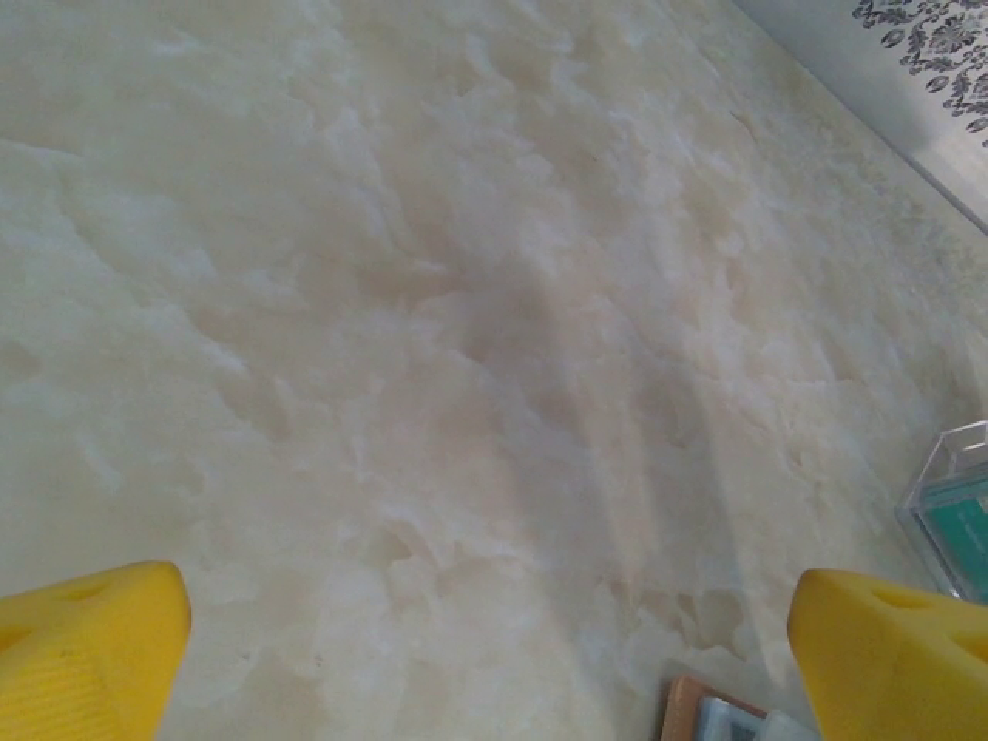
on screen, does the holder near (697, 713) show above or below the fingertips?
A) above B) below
B
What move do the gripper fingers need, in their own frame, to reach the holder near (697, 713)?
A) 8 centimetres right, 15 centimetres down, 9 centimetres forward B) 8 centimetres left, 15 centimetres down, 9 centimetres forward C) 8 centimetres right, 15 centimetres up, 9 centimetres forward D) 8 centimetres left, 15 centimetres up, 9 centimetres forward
A
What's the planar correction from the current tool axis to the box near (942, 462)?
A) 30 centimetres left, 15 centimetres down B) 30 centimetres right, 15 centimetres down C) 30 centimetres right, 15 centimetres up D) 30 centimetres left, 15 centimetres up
B
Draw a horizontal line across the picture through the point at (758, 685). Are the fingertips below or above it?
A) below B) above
B
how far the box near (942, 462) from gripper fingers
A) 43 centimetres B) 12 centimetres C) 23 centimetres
A
